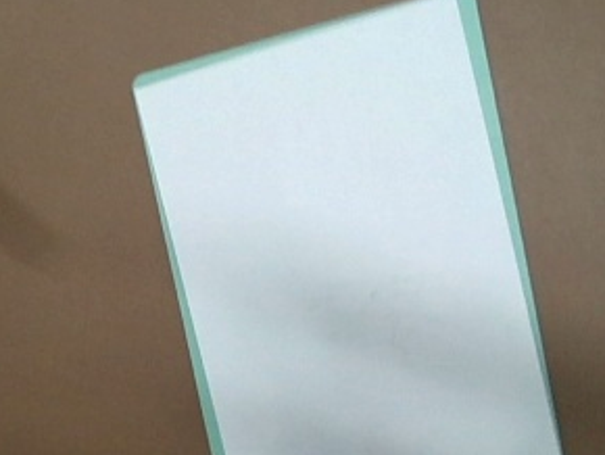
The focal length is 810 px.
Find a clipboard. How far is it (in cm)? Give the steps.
Pixel: (332, 178)
Edges: (181, 308), (520, 236)
Size in the image = √((520 - 181)² + (308 - 236)²) = 347 px
Actual size ≈ 22.0 cm
Depth = focal length × actual size / size in the image = 810 × 22.0 / 347 = 51.4 cm
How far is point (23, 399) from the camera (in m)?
0.577
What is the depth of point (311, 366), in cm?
52.1
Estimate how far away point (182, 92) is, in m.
0.523
